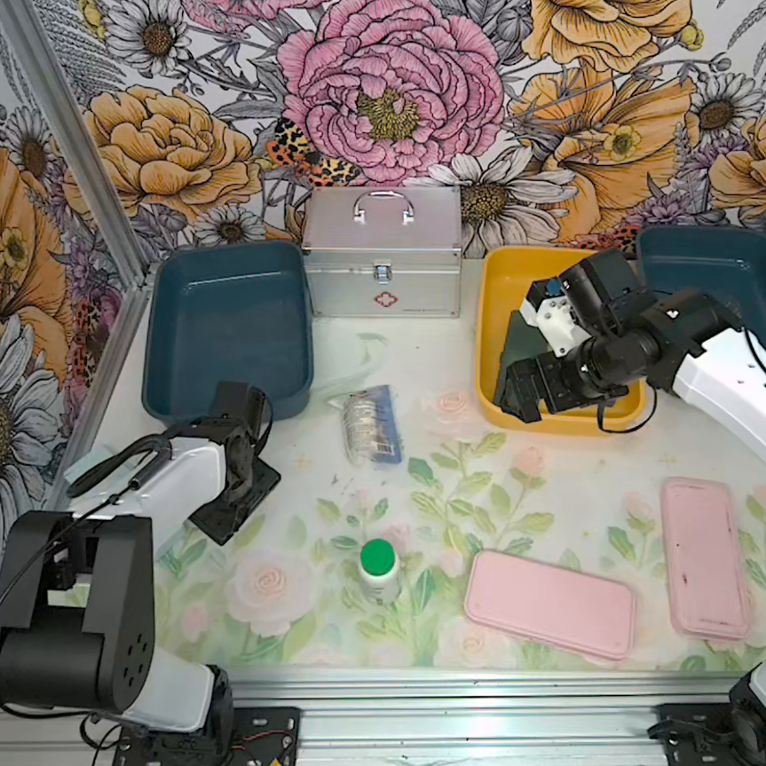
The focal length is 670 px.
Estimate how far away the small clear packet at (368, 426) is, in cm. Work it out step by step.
Edge pixels: (357, 389), (380, 464)
True size ≈ 12.1 cm
Size in the image = √((380 − 357)² + (464 − 389)²) = 78 px
Distance from the camera = focal length × true size / size in the image = 670 × 12.1 / 78 = 103.9 cm
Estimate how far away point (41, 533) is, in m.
0.46
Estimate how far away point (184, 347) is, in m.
1.14
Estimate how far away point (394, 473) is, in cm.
97.3
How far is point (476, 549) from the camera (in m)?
0.90
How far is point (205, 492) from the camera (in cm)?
63.2
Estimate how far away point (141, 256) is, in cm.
125.6
